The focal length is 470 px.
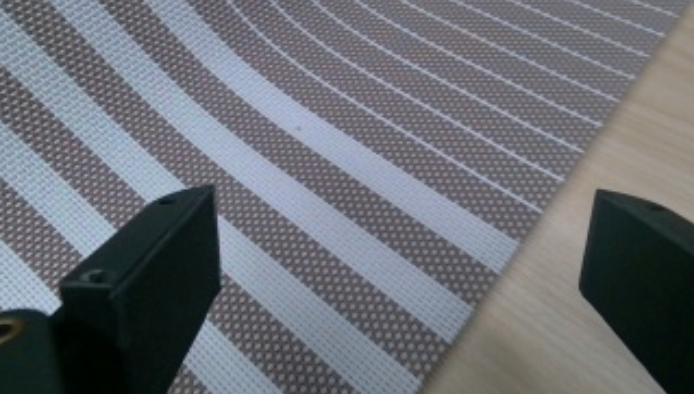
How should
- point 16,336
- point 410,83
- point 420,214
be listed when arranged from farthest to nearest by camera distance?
point 410,83, point 420,214, point 16,336

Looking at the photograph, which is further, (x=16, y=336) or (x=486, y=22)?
(x=486, y=22)

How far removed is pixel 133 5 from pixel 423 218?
13.4cm

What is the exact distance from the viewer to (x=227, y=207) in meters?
0.149

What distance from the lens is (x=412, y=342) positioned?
0.411 ft

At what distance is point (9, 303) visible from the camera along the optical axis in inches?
5.29

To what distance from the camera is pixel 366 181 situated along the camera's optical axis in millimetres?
150

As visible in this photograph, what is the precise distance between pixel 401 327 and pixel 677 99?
0.124 meters

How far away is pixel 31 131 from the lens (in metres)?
0.157

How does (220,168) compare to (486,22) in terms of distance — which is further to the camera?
(486,22)

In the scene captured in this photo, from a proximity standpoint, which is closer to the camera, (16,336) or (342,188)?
(16,336)

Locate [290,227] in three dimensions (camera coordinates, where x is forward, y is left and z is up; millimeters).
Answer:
(144, 17, -9)

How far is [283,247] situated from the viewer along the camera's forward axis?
0.463 ft

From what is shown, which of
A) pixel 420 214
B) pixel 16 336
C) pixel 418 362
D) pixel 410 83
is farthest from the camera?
pixel 410 83

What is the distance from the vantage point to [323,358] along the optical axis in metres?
0.124

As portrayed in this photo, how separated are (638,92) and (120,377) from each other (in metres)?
0.173

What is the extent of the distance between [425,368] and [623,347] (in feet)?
0.170

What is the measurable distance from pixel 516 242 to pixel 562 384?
38mm

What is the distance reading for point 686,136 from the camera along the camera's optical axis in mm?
151

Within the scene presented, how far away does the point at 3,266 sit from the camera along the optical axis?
140 mm

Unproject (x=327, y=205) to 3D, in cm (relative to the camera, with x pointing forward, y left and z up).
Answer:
(14.7, 0.6, -0.3)

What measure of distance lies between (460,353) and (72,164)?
13.4 centimetres

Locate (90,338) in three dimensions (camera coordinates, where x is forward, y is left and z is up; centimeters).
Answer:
(6.3, 3.4, -1.9)
